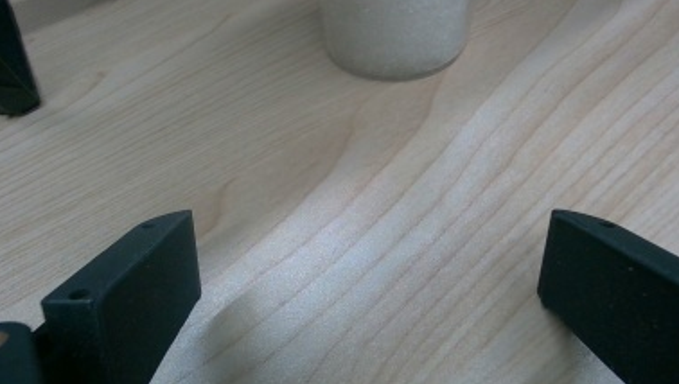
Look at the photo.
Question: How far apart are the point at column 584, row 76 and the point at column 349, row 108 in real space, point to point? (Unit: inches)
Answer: That's roughly 3.6in.

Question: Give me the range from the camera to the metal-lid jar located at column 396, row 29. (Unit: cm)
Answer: I'd say 14.6cm.

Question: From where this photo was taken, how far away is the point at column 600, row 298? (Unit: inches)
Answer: About 2.9in.

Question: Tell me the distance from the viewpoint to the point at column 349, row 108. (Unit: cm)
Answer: About 15.3cm.

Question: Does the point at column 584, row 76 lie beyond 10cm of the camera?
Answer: yes

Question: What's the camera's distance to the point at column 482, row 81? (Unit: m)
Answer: I'd estimate 0.155m.

